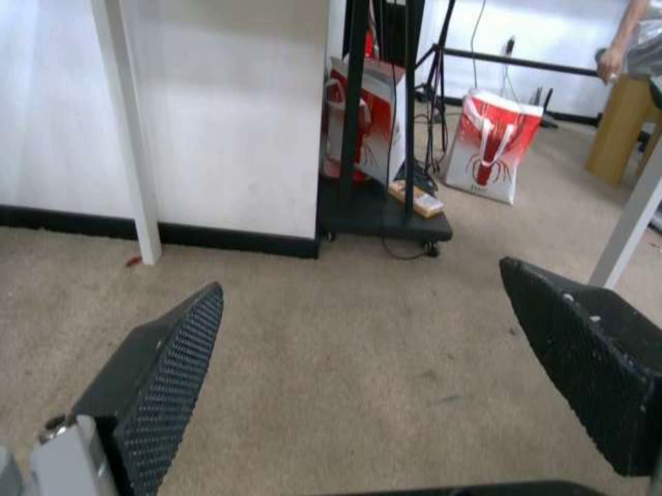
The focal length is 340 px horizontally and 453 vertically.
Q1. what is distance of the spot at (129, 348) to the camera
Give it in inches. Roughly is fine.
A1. 3 inches

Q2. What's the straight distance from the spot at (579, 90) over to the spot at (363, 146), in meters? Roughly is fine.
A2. 2.72 meters

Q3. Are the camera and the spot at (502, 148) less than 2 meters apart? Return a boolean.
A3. True

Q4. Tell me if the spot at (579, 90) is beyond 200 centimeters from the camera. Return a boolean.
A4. True

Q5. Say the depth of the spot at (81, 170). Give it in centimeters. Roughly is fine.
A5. 85 centimeters

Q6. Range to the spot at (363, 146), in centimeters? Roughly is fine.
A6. 109 centimeters

